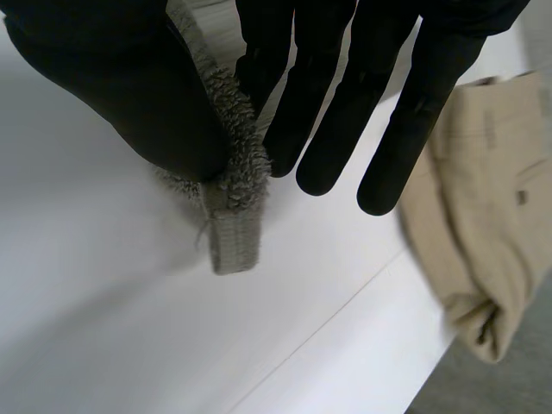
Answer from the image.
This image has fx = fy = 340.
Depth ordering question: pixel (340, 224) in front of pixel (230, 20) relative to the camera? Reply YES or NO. NO
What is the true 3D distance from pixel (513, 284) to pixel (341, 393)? The direct distance between pixel (513, 284) and pixel (341, 393) works out to 19.3 centimeters.
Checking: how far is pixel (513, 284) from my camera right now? The estimated depth of pixel (513, 284) from the camera is 31.0 centimeters.
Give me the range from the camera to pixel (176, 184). Pixel (176, 184) appears at a camera distance of 17.7 centimeters.
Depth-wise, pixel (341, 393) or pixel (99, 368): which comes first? Of pixel (341, 393) and pixel (99, 368), the lower depth value goes to pixel (99, 368).
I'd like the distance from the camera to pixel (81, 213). The distance from the camera to pixel (81, 213) is 15.4 centimeters.
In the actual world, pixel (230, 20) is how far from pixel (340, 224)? The vector from pixel (230, 20) to pixel (340, 224) has a length of 15.8 centimeters.
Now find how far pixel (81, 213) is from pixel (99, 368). distance from pixel (99, 368) to pixel (81, 213) is roughly 7.2 centimeters
